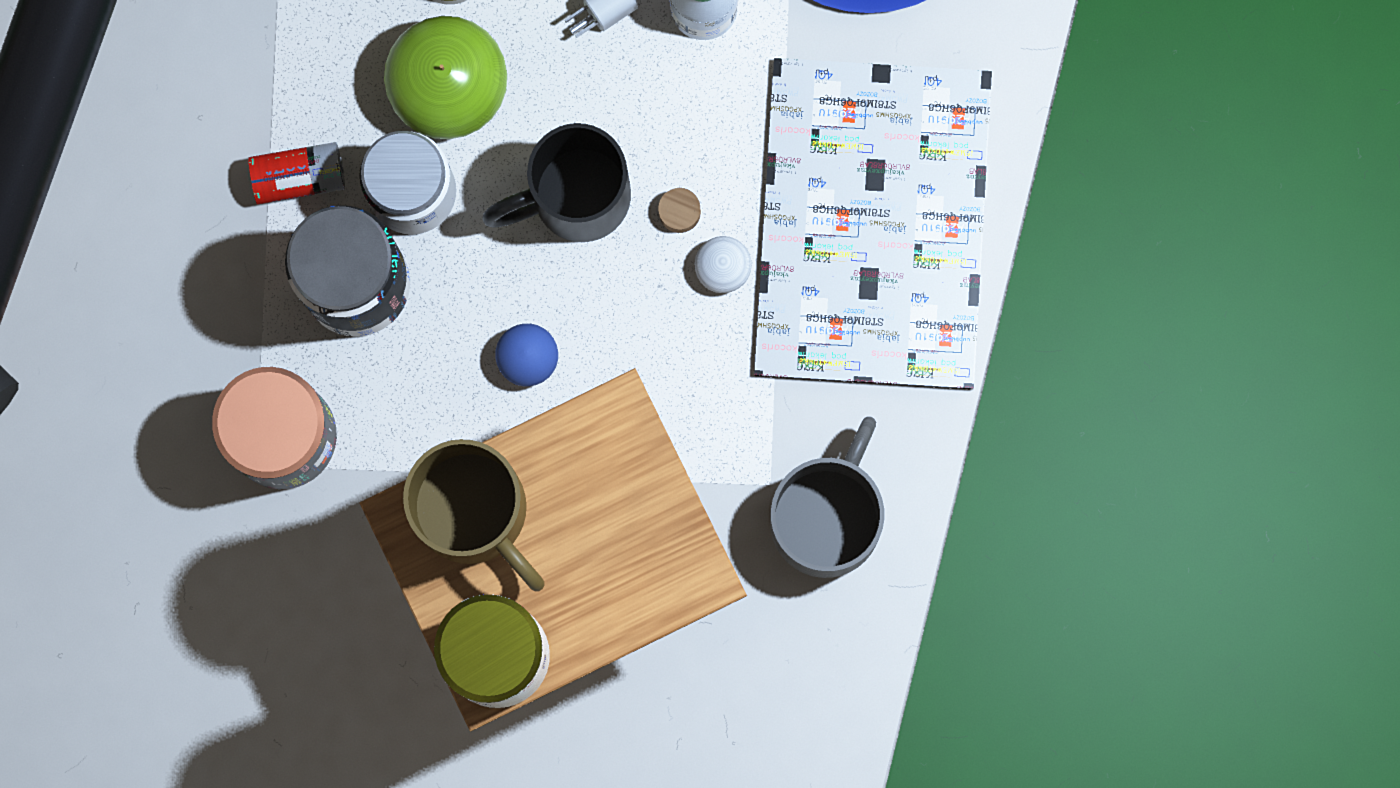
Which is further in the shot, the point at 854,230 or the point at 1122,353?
the point at 1122,353

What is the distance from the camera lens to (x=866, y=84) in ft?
11.06

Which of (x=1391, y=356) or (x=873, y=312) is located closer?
(x=873, y=312)

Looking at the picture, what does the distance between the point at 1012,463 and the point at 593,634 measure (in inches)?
42.25

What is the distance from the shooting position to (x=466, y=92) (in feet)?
10.87

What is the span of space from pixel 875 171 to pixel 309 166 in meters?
0.39

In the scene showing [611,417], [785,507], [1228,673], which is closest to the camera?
[611,417]

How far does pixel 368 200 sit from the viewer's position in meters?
3.30

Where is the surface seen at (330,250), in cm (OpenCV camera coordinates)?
(-24.1, -9.4, 322.4)

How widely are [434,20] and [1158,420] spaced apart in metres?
1.03

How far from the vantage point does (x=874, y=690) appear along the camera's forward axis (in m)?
3.35

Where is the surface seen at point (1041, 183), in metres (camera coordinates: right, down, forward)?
(0.288, -0.178, 4.167)

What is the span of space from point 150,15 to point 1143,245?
3.554 ft

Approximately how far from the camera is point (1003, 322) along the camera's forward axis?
4.16m

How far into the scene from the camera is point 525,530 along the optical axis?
313.5 cm

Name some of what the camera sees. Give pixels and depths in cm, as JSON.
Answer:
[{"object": "can", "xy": [274, 428], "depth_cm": 325.4}, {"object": "mug", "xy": [468, 505], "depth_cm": 313.3}]

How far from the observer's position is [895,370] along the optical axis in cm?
335.4

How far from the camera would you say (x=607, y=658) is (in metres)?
3.13
